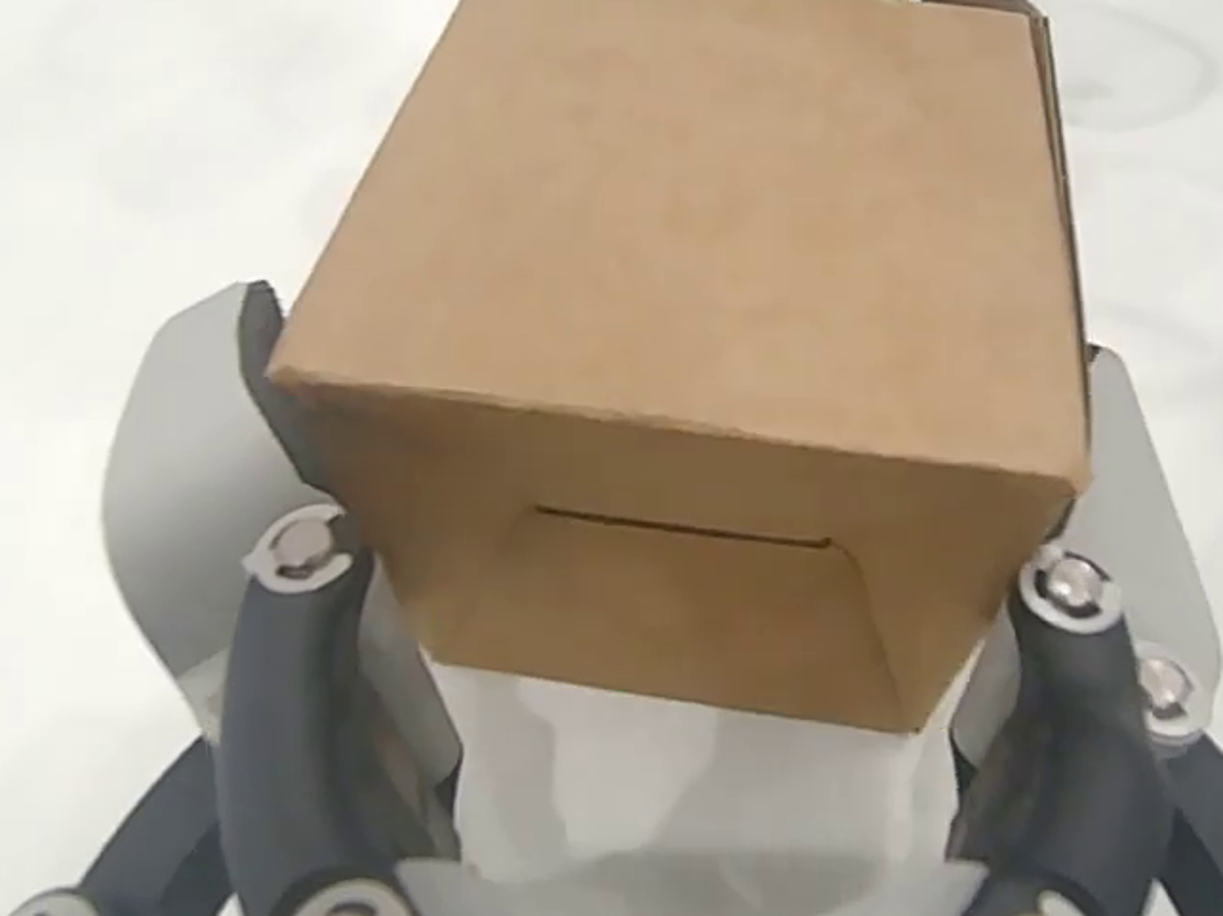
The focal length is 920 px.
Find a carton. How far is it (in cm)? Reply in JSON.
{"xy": [700, 278], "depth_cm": 10.0}
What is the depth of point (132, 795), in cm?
13.7
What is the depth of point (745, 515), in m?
0.100
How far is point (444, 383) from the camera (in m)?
0.090
